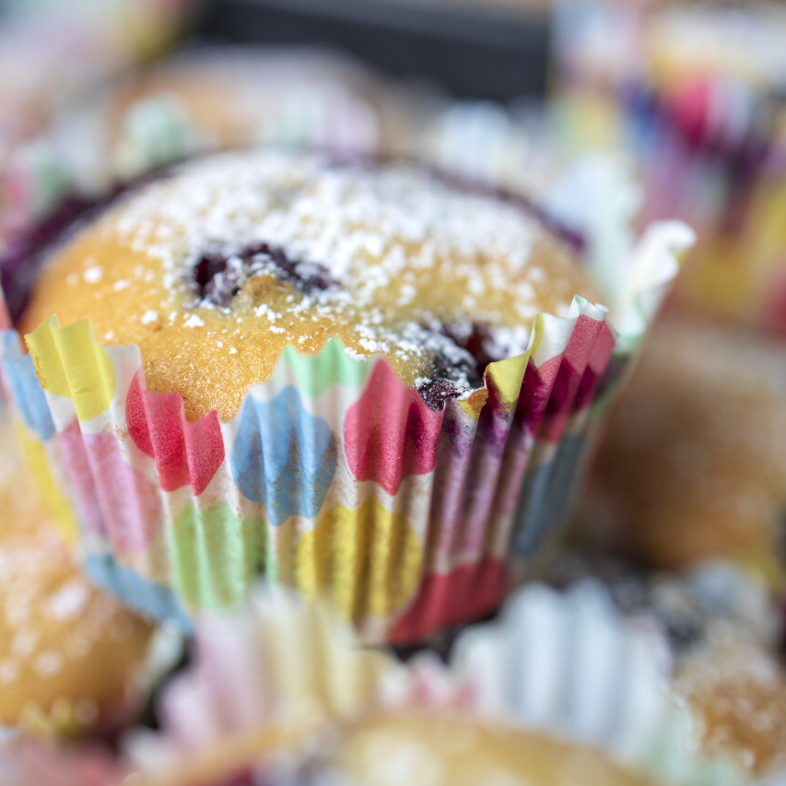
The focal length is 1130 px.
How far into the scene is the blueberry at pixel <250, 262>, counting from the camera? A rough figure will do. Write numbers in words.
Eleven centimetres
Depth reading at the paper cupcake liner at pixel <316, 459>? A rough figure will do. Write numbers in words.
Ten centimetres
How far do you reckon the paper cupcake liner at pixel <316, 459> is from the blueberry muffin at pixel <303, 275>? A rough figure will do. Write numbers in words.
Two centimetres
What depth does the camera see the blueberry muffin at pixel <303, 275> at? A rough figure will do. Write numbers in words.
Eleven centimetres
